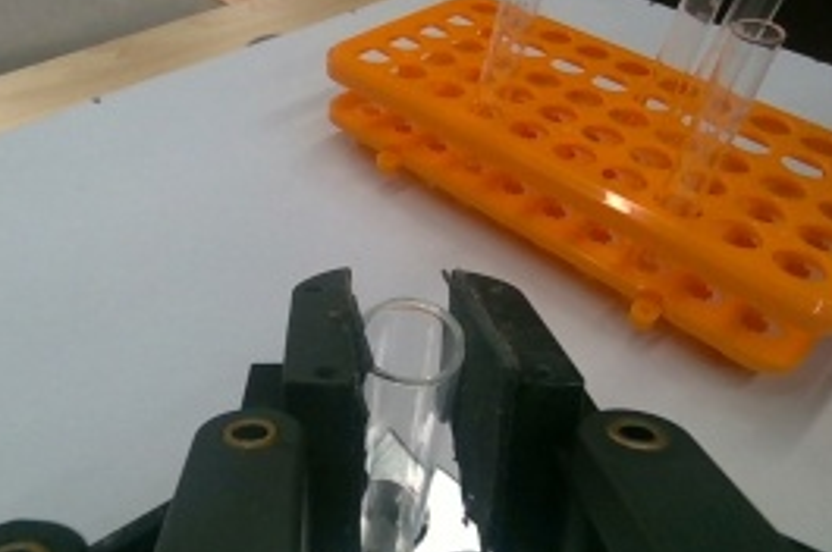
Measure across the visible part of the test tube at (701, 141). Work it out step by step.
Physical span ≈ 6.6 cm
Endpoints: (669, 209), (761, 20)
Span in the image = √((761 − 669)² + (209 − 20)²) = 210 px
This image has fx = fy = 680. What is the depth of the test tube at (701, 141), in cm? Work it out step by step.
Distance from the camera = focal length × physical span / span in the image = 680 × 6.6 / 210 = 21.4 cm
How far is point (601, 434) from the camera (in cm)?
7.4
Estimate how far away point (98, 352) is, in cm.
25.7
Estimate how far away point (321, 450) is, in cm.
8.0
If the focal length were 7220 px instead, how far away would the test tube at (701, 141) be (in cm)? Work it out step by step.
Distance from the camera = focal length × physical span / span in the image = 7220 × 6.6 / 210 = 226.9 cm
